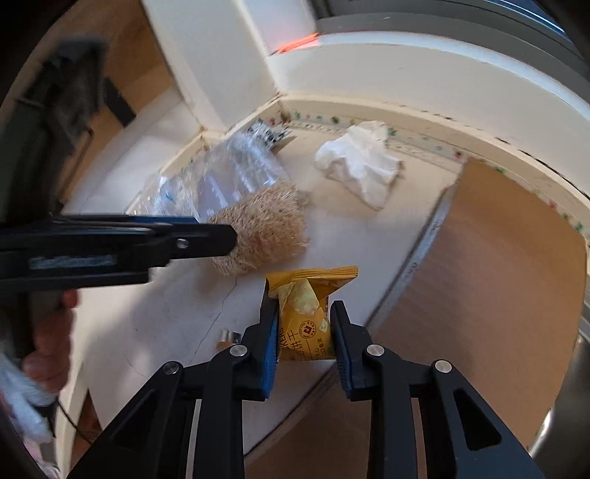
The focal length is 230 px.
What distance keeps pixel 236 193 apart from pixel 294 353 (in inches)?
6.05

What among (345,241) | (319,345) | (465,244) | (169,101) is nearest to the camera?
(319,345)

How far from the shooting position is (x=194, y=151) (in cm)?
31.1

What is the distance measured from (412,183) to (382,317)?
0.402 ft

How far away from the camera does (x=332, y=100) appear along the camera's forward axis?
0.218 m

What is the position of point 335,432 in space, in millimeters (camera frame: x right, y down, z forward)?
(21, 108, 105)

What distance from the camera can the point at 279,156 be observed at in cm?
25.4

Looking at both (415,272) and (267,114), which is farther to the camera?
(267,114)

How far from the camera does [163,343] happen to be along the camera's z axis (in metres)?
0.184

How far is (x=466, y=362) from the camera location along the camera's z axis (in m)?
0.100

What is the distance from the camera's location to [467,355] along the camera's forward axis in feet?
0.332

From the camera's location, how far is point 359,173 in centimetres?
16.6

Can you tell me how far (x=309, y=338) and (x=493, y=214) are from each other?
167 mm

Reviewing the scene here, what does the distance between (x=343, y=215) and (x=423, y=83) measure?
0.153 metres

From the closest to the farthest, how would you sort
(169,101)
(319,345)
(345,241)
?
(319,345)
(345,241)
(169,101)

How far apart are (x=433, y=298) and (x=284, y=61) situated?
12.01 inches

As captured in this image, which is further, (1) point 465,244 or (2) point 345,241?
(2) point 345,241

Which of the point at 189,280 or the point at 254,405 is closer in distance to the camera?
the point at 254,405

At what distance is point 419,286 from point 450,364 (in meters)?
0.075

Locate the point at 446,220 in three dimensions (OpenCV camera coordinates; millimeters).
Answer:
(109, -24, 144)

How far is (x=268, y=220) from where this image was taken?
6.25 inches

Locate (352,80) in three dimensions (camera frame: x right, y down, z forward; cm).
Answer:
(5.7, -18.5, 19.1)

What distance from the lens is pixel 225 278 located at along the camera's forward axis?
19.5cm
